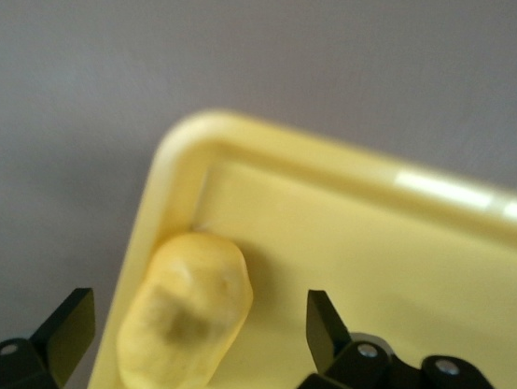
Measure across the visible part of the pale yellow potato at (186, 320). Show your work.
Physical size: about 6.1 cm
Endpoints: (136, 296), (232, 343)
Size in pixels = sqrt((232 - 136)^2 + (343 - 296)^2) = 107 px
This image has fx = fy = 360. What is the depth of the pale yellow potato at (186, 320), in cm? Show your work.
Distance = focal length * physical size / size in pixels = 360 * 6.1 / 107 = 20.5 cm
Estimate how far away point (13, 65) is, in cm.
26.2
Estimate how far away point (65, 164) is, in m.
0.252
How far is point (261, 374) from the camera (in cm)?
22.0
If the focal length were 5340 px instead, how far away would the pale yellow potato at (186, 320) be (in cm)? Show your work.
Distance = focal length * physical size / size in pixels = 5340 * 6.1 / 107 = 304.4 cm
